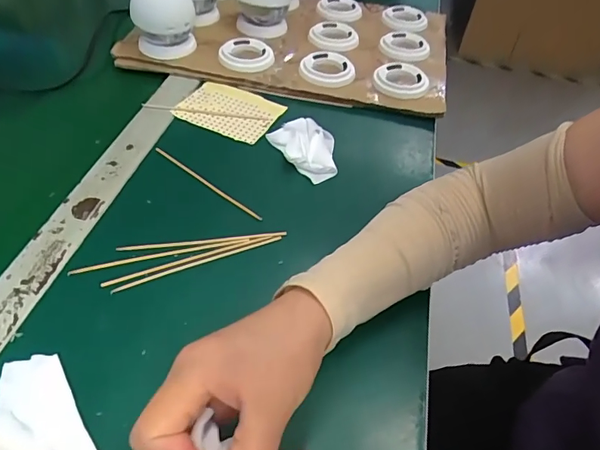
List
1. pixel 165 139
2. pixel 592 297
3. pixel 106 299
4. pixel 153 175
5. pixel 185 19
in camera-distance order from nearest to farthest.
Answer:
pixel 106 299 → pixel 153 175 → pixel 165 139 → pixel 185 19 → pixel 592 297

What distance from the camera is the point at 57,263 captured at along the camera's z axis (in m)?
0.371

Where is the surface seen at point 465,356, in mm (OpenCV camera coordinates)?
(490, 391, 1338)

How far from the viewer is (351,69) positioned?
60.2 cm

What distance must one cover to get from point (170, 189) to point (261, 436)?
294 millimetres

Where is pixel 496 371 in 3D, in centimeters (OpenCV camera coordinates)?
(23.5, 17.5, 54.1)

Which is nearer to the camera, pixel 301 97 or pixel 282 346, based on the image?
pixel 282 346

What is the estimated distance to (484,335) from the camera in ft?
4.419

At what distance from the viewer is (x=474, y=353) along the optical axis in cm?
134.4

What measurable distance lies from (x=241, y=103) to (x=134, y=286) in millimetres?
285

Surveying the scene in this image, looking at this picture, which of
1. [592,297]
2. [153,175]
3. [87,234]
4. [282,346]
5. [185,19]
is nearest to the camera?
[282,346]

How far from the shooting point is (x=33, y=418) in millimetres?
285

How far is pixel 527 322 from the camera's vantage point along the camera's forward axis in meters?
1.316

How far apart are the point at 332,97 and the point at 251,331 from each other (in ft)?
1.386

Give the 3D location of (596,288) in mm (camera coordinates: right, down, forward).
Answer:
(842, 181, 1281)

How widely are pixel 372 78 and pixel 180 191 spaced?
1.045 ft

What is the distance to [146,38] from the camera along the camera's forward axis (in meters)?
0.594

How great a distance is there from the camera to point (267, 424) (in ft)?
0.673

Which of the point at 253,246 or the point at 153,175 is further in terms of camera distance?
the point at 153,175

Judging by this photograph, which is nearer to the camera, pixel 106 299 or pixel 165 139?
pixel 106 299

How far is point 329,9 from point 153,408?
0.730 metres

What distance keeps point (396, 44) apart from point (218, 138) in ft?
1.079

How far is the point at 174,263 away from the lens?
1.242 ft
